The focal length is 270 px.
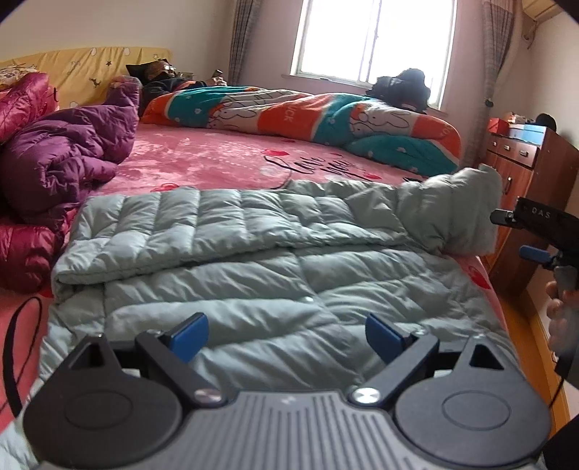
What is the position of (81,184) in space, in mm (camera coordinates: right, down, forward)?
(-290, -96, 288)

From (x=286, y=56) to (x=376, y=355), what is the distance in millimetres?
2762

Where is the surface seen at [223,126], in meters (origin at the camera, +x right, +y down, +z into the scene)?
(-0.250, -0.493, 0.954)

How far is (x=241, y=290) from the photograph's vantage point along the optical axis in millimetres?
200

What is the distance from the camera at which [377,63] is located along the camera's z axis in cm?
189.9

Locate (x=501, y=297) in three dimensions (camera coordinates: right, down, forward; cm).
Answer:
(115.3, 24.4, 110.9)

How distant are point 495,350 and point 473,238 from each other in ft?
1.020

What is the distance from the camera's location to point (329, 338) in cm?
16.3

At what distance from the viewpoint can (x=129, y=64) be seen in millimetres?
1205

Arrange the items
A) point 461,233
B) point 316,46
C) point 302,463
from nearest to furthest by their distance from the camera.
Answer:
point 302,463 → point 461,233 → point 316,46

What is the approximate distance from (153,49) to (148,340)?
232.8 cm

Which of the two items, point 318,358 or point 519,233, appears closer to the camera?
point 318,358

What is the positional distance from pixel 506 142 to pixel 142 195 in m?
1.884

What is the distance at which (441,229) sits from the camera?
304 millimetres

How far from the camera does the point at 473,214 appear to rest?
0.973 ft

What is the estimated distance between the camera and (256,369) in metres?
0.142

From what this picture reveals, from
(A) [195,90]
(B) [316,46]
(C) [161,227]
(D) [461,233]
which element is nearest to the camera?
(C) [161,227]

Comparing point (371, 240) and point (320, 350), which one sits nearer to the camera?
point (320, 350)

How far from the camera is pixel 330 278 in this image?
0.737 ft

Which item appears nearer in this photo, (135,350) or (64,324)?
(135,350)

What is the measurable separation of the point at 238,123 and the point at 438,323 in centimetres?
96.3

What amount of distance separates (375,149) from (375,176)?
260mm

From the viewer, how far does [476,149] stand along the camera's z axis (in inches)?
68.40
